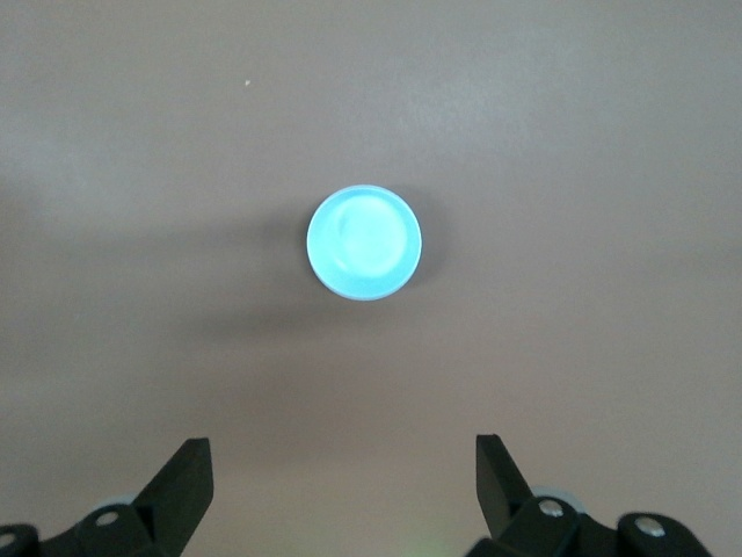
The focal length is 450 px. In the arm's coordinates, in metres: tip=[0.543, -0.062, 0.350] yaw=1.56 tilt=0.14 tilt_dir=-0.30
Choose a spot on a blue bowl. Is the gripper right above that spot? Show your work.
Blue bowl: at (363, 245)
Going straight down, the gripper lands at: (373, 255)
Gap right in the image ≈ -0.011 m
Gap up in the image ≈ 0.011 m
Image right, in the arm's axes = (cos(yaw), sin(yaw)) = (cos(1.56), sin(1.56)) = (0.011, 1.000)
Image up, in the arm's axes = (-sin(yaw), cos(yaw)) = (-1.000, 0.011)
Move = gap right × image right + gap up × image up = -0.011 × (0.011, 1.000) + 0.011 × (-1.000, 0.011) = (-0.011, -0.011) m
Target = tip + move = (0.543, -0.062) + (-0.011, -0.011) = (0.532, -0.073) m
Length of the move = √((-0.011)² + (-0.011)²) = 0.016 m
Lined up (within 0.02 m)? 0.016 < 0.02, so yes
